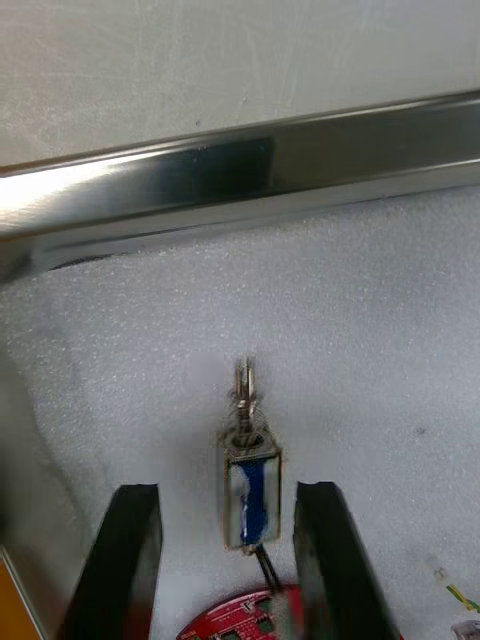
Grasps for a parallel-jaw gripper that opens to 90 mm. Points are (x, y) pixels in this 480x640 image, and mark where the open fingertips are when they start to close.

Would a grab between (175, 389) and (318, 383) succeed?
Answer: No

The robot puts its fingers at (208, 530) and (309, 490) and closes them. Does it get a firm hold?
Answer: Yes

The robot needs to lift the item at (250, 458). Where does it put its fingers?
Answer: [[181, 474], [313, 466]]

